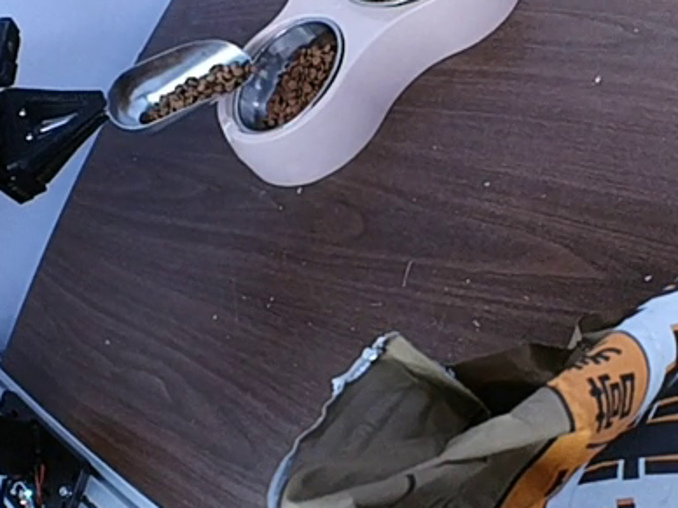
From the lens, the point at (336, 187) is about 0.469 metres away.
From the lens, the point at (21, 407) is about 0.585 metres away.
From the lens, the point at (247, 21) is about 0.631 metres away.
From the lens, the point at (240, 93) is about 0.510 metres away.
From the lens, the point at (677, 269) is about 0.313 metres away.
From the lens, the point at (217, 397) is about 0.456 metres away.
